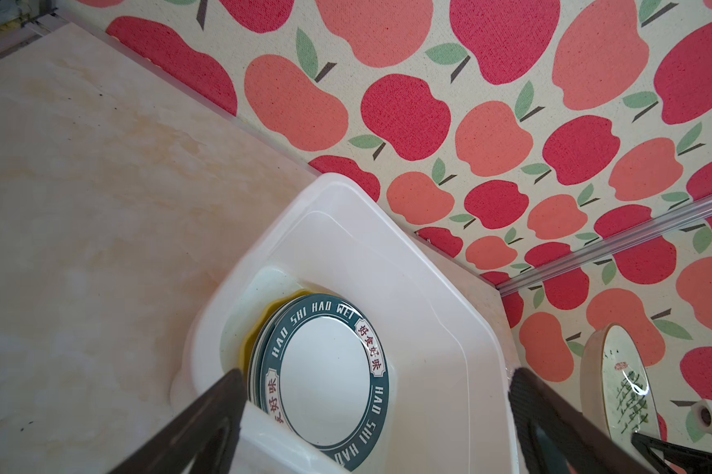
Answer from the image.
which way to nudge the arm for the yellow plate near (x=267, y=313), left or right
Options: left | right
left
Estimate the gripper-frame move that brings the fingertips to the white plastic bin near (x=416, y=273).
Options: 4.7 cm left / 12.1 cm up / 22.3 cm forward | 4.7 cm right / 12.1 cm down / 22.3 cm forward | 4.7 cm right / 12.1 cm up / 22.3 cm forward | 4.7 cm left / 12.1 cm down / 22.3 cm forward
4.7 cm right / 12.1 cm down / 22.3 cm forward
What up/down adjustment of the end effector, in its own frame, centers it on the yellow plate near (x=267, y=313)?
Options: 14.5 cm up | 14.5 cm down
14.5 cm down
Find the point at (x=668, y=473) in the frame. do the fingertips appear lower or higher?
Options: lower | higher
higher
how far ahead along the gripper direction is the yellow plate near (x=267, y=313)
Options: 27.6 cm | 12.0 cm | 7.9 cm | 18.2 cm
18.2 cm
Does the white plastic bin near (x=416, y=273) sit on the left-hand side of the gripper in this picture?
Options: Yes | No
No
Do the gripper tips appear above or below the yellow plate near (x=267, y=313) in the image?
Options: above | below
below
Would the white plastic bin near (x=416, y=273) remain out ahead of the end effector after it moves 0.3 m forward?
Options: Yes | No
No
